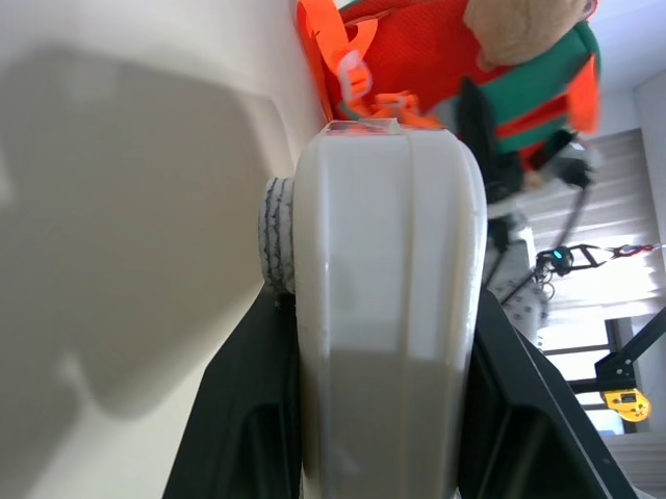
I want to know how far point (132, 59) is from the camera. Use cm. 14
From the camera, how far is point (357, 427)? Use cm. 6
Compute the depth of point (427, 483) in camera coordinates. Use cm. 6
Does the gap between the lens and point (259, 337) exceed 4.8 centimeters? yes
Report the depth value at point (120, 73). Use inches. 5
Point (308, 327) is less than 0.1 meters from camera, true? yes
